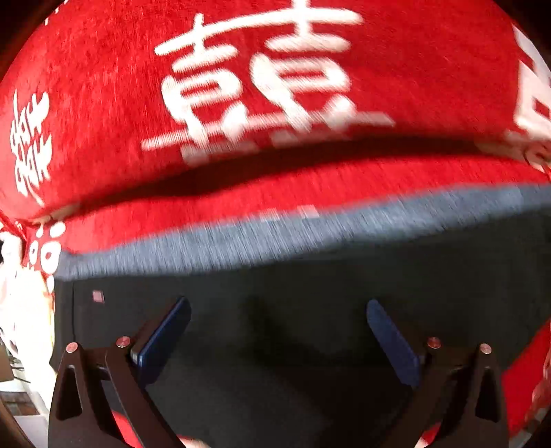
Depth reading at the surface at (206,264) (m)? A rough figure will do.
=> The surface at (206,264) sits about 0.15 m away.
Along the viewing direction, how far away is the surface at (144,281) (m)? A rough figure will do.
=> Maybe 0.15 m.
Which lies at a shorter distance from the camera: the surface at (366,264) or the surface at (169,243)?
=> It looks like the surface at (366,264) is nearer.
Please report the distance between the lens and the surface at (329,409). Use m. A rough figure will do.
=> Roughly 0.10 m.
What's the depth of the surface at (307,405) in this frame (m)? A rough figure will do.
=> About 0.10 m.
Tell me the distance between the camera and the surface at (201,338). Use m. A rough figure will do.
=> It's 0.13 m away.
